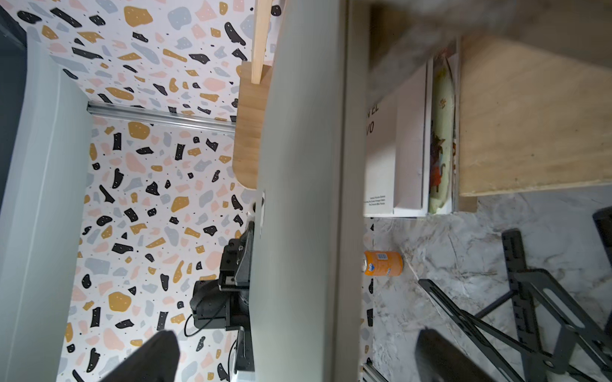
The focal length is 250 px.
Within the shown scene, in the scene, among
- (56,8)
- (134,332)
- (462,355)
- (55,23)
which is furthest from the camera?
(134,332)

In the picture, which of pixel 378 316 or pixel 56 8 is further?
pixel 378 316

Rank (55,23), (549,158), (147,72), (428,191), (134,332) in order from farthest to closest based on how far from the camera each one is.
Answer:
(134,332) → (147,72) → (55,23) → (428,191) → (549,158)

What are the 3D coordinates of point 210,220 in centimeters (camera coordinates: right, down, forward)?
(-32.1, 9.3, 83.1)

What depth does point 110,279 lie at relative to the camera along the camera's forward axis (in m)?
0.744

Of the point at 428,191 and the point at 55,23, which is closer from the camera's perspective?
the point at 428,191

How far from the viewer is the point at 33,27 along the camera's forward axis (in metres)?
0.508

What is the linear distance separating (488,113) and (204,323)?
1.543ft

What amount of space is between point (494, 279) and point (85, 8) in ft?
2.907

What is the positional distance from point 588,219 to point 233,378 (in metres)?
0.569

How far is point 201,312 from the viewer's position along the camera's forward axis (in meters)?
0.390

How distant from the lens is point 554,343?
14.57 inches

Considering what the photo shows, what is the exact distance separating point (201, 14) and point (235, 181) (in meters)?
0.484

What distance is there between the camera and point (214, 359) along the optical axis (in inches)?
30.34

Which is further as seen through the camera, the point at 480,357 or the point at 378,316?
the point at 378,316

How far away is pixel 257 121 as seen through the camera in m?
0.418

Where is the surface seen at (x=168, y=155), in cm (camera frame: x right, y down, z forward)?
(-45.5, -10.7, 81.9)

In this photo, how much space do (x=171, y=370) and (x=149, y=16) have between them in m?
0.588

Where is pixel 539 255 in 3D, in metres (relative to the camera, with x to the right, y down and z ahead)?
(0.364, 0.094, 0.401)

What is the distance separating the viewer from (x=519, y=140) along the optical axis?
0.238 metres

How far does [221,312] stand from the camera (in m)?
0.401

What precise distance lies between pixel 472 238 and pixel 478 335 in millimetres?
195

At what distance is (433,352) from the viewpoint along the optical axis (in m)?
0.084
